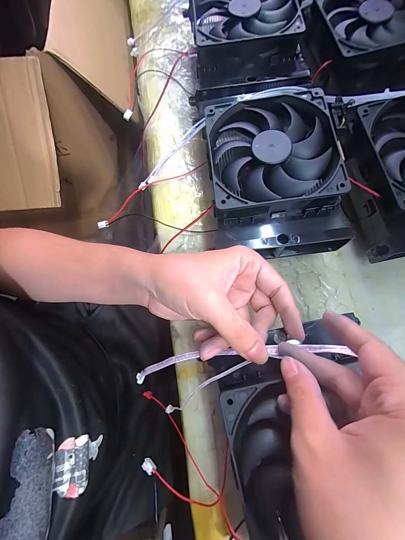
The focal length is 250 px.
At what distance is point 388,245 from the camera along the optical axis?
255 millimetres

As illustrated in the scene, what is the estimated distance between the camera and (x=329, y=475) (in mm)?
112

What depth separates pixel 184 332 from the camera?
0.275m

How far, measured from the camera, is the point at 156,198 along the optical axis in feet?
1.062

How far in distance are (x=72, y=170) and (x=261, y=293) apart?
53.4 centimetres

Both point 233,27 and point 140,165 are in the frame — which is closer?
point 233,27

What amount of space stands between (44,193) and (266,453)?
0.415 m

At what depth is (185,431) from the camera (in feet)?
0.809

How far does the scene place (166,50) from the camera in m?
0.388

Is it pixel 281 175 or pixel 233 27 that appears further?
pixel 233 27

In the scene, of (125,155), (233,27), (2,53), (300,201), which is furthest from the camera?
(125,155)

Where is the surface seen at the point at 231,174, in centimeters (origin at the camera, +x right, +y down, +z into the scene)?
(2.8, -9.3, 24.3)

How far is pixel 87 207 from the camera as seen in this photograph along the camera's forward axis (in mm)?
662

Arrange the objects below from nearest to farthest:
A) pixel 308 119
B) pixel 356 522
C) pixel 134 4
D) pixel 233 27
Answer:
pixel 356 522
pixel 308 119
pixel 233 27
pixel 134 4

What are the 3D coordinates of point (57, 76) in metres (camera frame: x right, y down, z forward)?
(-0.218, -0.290, 0.373)

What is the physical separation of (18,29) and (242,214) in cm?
38.6

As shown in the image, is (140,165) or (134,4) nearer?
(140,165)

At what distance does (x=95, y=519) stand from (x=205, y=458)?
0.267 m

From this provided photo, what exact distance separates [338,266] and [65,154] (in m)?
0.542

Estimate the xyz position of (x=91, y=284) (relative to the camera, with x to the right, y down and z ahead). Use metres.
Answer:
(-0.108, 0.014, 0.243)

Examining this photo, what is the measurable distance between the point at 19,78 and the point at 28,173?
0.400 feet

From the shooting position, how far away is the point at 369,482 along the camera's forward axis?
102 mm

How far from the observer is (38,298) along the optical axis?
0.977 feet
